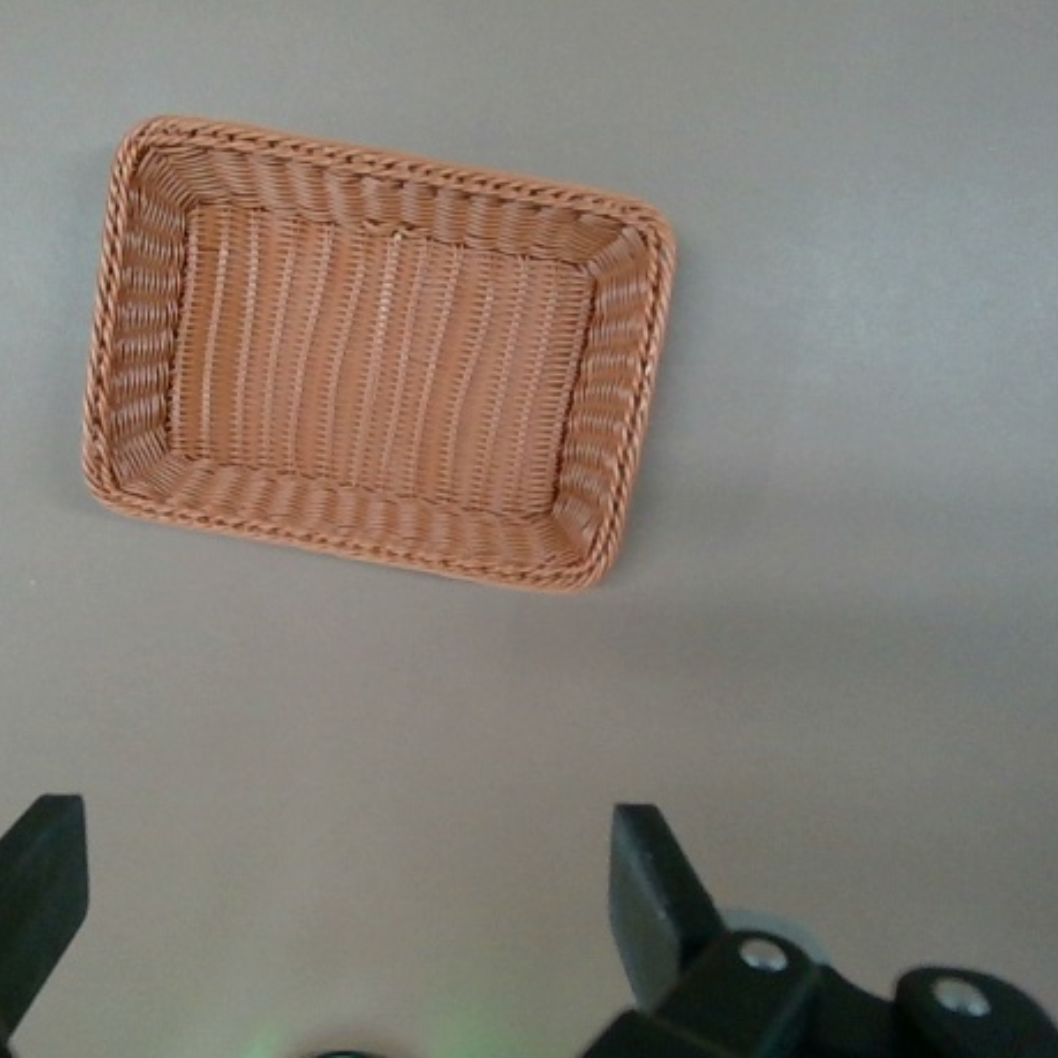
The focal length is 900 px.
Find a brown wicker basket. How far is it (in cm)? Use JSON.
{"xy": [365, 353], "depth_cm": 60.4}
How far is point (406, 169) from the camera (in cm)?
53.0
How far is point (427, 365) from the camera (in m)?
0.60
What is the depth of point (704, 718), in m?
0.64
